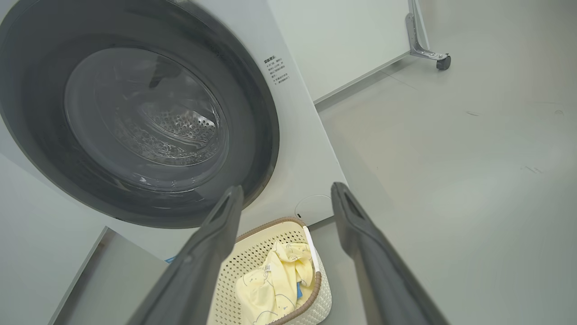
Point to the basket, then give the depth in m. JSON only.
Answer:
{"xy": [316, 289], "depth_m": 0.387}

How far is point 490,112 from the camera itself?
0.66m

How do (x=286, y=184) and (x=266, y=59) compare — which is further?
(x=286, y=184)

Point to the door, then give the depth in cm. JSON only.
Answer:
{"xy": [256, 118], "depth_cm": 38.7}

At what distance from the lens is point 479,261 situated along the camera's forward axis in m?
0.42

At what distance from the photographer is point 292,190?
545mm

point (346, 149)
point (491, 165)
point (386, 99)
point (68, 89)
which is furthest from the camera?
point (386, 99)

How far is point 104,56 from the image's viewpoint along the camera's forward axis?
0.35 metres

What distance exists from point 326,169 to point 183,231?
15.76 inches

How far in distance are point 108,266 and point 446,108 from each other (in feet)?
5.14

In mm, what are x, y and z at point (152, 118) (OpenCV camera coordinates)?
(-275, -87, 455)

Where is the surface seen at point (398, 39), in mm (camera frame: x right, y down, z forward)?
(503, -553, 998)

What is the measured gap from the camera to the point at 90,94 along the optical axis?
38.7 cm

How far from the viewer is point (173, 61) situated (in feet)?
1.15

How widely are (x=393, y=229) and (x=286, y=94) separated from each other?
41.2 centimetres

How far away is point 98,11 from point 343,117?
0.89 metres

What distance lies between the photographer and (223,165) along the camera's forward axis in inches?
18.84

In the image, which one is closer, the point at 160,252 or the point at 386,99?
the point at 160,252

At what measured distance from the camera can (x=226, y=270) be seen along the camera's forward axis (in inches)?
22.79
